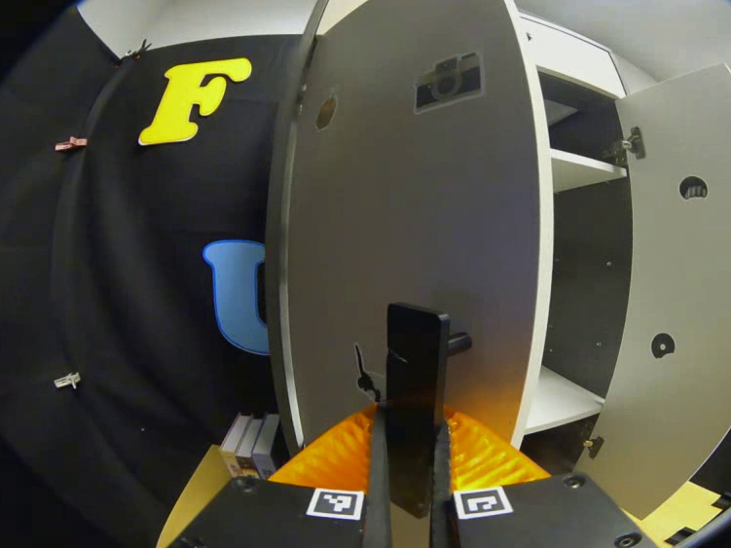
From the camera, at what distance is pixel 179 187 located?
1.756 feet

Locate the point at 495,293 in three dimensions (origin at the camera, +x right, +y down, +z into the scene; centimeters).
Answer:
(5.1, 0.9, 11.4)

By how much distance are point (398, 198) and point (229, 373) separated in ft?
2.030

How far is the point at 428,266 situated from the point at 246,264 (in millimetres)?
516

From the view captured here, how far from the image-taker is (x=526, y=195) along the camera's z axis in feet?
0.328

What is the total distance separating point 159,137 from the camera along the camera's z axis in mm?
502

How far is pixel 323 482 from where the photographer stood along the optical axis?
0.074 m

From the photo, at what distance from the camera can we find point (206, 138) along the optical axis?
53.0 cm

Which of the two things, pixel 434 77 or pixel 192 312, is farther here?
pixel 192 312

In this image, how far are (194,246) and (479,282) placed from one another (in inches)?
23.38

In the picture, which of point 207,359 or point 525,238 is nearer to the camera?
point 525,238

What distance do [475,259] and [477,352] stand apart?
0.150 feet

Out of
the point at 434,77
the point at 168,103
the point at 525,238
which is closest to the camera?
the point at 525,238

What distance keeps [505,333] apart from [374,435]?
2.70 inches

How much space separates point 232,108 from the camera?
0.530m

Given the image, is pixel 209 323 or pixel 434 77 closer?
pixel 434 77

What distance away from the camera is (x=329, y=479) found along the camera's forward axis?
0.076m

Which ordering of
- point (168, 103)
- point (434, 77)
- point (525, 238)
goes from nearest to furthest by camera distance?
1. point (525, 238)
2. point (434, 77)
3. point (168, 103)

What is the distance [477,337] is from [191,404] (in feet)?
2.394

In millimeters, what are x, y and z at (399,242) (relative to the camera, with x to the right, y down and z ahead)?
(17, -18, 153)

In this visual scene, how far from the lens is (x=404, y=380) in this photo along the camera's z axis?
0.374 feet

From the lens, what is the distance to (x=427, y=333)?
107mm

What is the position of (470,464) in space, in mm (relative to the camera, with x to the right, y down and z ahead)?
(31, 71, 79)
